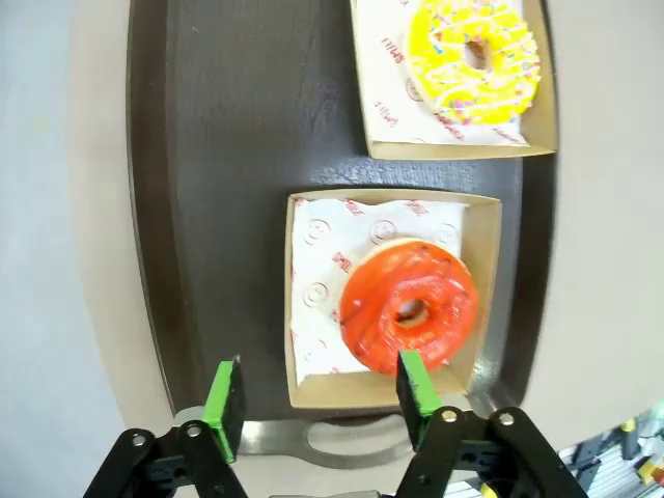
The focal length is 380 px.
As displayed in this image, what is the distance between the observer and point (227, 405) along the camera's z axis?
11.5 centimetres

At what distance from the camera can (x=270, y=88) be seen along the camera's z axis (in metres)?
0.22

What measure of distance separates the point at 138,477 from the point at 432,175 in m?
0.23

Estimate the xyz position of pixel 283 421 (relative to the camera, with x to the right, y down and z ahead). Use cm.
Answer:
(-3.9, 13.7, 28.4)

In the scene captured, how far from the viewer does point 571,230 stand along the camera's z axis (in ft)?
0.88

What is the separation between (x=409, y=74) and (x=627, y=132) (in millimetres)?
219

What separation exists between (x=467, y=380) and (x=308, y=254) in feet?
0.48

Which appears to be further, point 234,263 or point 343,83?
point 234,263

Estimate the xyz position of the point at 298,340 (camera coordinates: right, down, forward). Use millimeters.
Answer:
(-23, 60, 254)

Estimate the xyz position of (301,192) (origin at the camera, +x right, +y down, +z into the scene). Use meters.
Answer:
(-0.019, -0.040, 0.241)

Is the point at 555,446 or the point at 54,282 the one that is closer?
the point at 555,446

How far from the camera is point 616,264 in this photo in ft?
0.92

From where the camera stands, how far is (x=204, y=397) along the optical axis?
0.893ft

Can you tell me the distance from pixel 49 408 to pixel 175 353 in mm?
1566

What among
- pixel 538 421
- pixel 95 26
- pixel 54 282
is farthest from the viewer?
pixel 54 282

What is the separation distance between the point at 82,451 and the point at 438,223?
180.7 cm

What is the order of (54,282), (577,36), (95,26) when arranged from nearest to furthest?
(95,26) < (577,36) < (54,282)

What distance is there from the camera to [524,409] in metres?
0.31

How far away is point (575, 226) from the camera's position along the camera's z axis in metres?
0.27

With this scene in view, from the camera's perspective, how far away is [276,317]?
10.26 inches

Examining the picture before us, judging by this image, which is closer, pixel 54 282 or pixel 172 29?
pixel 172 29

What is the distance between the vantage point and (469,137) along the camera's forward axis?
9.15 inches

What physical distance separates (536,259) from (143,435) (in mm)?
268
